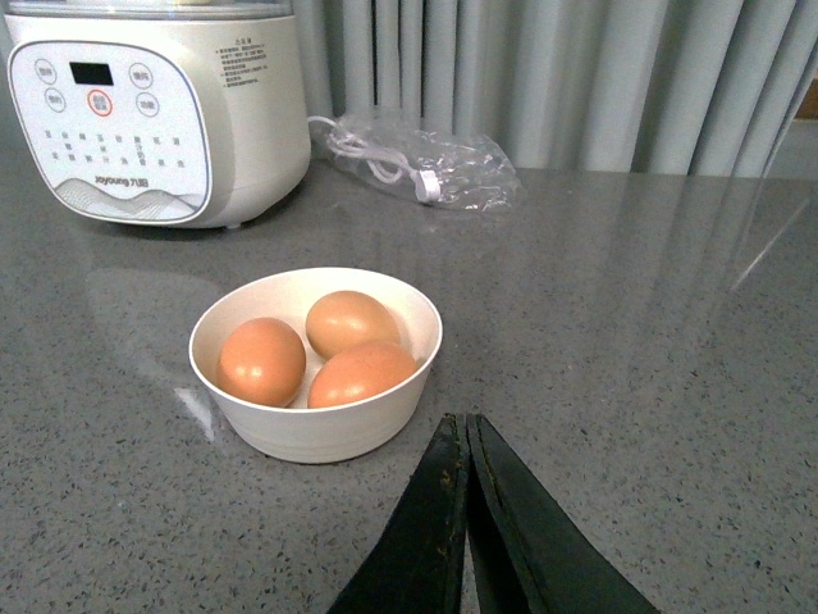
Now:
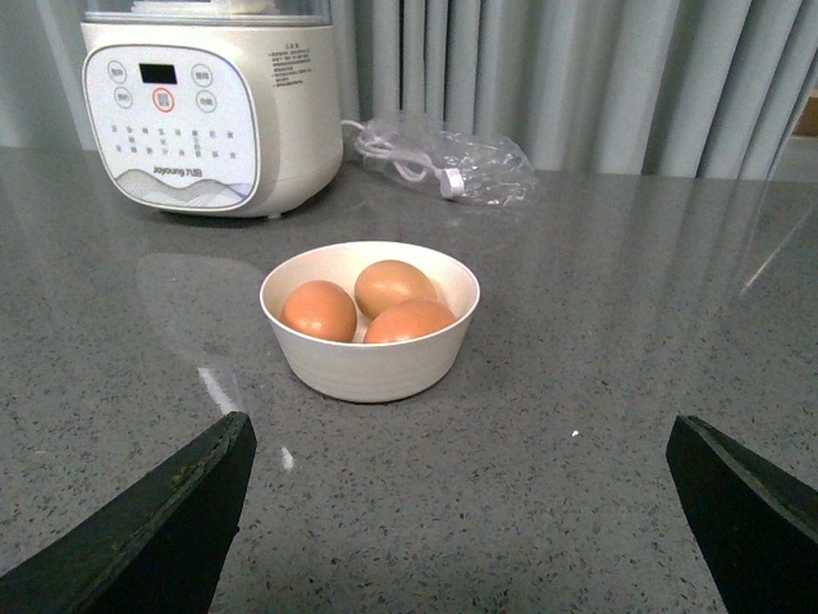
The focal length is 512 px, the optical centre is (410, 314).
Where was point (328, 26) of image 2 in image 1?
[287, 16]
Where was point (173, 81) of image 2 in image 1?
[109, 82]
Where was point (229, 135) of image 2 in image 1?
[176, 142]
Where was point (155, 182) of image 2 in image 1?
[98, 193]
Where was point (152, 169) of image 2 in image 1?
[94, 179]
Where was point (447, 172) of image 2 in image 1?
[422, 174]
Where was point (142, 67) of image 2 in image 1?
[73, 66]
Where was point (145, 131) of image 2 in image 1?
[82, 137]
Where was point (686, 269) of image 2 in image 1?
[677, 285]
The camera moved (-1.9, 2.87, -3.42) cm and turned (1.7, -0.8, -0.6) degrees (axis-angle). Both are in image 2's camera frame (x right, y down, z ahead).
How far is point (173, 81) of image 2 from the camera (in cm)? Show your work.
Same point in image 1: (109, 82)
Lens distortion: small
With the camera's turn undone = (109, 82) rotated by (-1.7, 0.8, 0.6) degrees = (125, 99)
Shift in x = 125 - 173 = -48 px
Pixels from centre = 125 - 410 = -285 px
Depth = (focal length * move right - pixels from centre * move ahead) / shift = (512 * (-1.9) - (-285) * (-3.42)) / (-48) = (-972.8 - 974.7) / (-48) = -1947.5 / (-48) = 40.6 cm
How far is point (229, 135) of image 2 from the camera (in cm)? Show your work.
Same point in image 1: (176, 142)
Lens distortion: small
With the camera's turn undone = (176, 142) rotated by (-1.7, 0.8, 0.6) degrees = (188, 157)
Shift in x = 188 - 229 = -41 px
Pixels from centre = 188 - 410 = -222 px
Depth = (focal length * move right - pixels from centre * move ahead) / shift = (512 * (-1.9) - (-222) * (-3.42)) / (-41) = (-972.8 - 759.24) / (-41) = -1732.04 / (-41) = 42.2 cm
